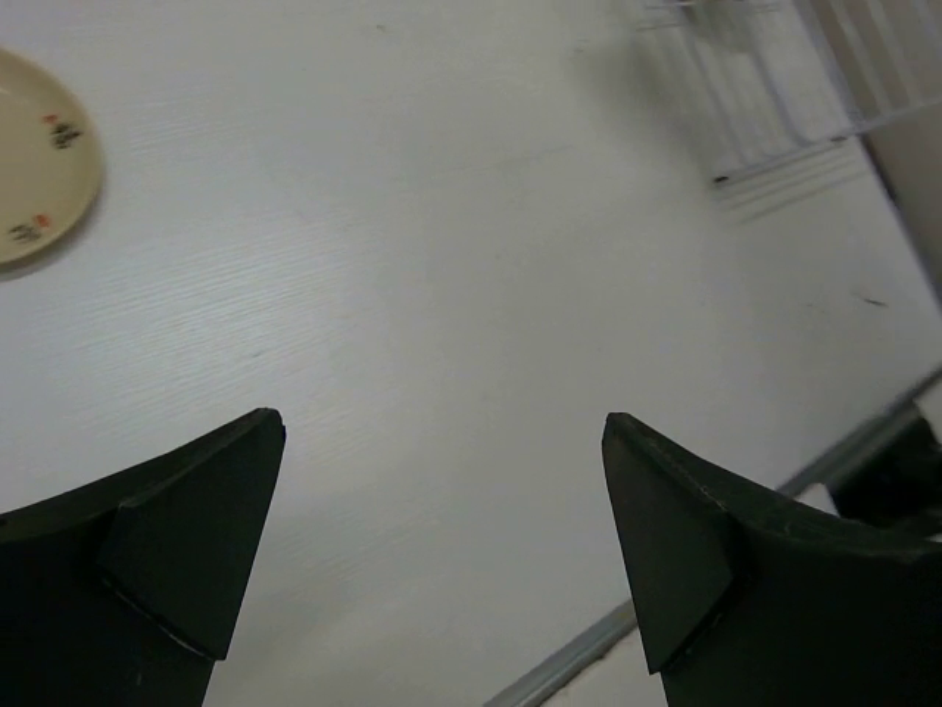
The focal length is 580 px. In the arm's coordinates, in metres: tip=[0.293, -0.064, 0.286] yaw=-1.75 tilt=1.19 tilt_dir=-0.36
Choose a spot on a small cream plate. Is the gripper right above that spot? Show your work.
Small cream plate: pixel (50, 150)
Where the gripper would land: (289, 479)
Offset right in the picture ≈ -0.168 m
Offset up in the picture ≈ 0.203 m
Picture right, in the arm's axes = (cos(yaw), sin(yaw)) = (cos(-1.75), sin(-1.75)) = (-0.178, -0.984)
Picture up, in the arm's axes = (-sin(yaw), cos(yaw)) = (0.984, -0.178)
Move = offset right · picture right + offset up · picture up = -0.168 · (-0.178, -0.984) + 0.203 · (0.984, -0.178) = (0.230, 0.129) m
Goal = tip + move = (0.293, -0.064) + (0.230, 0.129) = (0.523, 0.065) m
Distance to move = √(0.230² + 0.129²) = 0.264 m
Lined up (within 0.02 m)? 0.264 ≥ 0.02, so no
